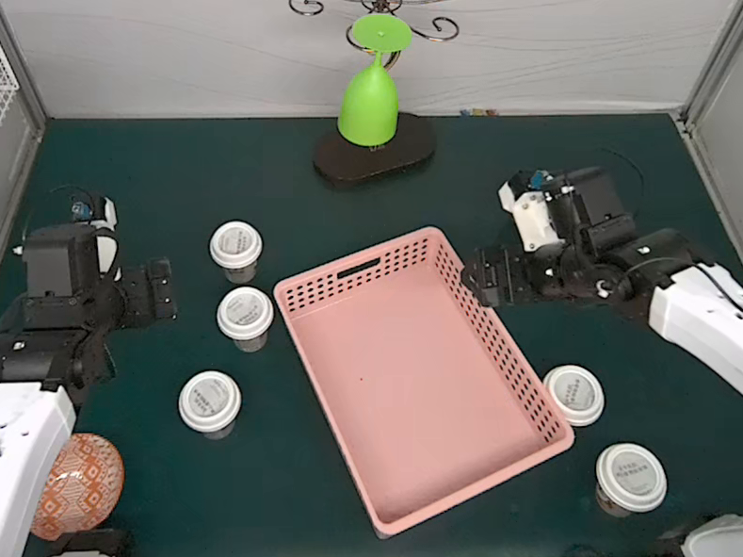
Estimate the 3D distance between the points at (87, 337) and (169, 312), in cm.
16.6
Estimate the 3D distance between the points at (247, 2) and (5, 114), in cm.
42.7
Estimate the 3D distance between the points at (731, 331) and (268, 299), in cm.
55.9
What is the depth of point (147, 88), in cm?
122.9
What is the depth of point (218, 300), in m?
0.92
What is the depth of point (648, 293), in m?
0.57
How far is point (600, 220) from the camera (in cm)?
65.0
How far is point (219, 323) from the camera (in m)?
0.90
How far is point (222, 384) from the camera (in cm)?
84.5
